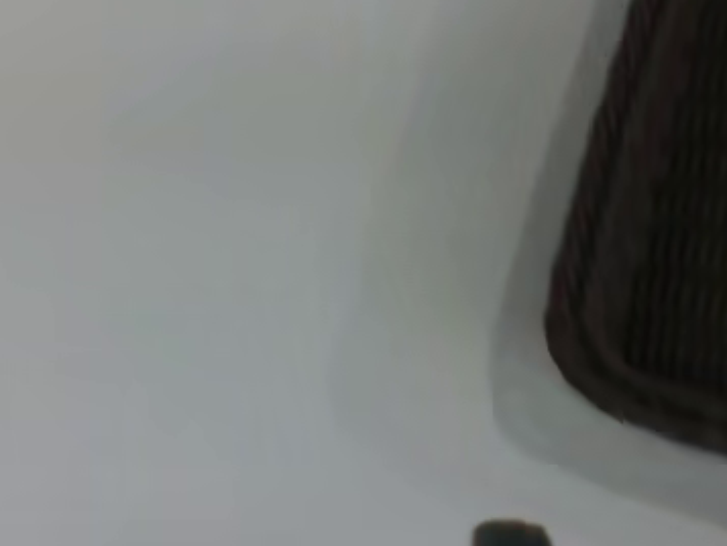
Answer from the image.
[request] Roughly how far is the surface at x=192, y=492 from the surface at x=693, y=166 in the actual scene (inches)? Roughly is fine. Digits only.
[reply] 10
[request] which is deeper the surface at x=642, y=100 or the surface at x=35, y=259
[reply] surface at x=35, y=259
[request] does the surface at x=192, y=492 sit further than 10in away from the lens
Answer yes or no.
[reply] Yes
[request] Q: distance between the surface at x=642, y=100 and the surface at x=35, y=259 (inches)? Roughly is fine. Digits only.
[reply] 10
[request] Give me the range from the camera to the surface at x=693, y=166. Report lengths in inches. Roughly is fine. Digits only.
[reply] 21
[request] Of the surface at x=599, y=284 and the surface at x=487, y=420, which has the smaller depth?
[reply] surface at x=599, y=284
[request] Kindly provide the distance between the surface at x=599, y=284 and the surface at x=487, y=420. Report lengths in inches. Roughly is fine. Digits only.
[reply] 4
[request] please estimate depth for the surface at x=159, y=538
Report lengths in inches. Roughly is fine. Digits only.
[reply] 19
